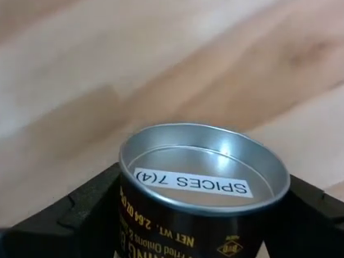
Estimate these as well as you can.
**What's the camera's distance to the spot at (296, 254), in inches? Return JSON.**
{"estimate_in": 2.9}

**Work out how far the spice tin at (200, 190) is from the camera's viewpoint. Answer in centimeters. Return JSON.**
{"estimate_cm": 7.8}

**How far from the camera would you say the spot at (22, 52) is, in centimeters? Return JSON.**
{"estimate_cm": 8.4}

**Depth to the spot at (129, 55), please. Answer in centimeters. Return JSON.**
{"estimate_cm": 8.8}

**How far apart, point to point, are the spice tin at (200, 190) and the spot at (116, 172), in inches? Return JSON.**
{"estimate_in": 1.2}

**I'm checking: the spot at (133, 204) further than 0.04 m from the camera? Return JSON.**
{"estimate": true}

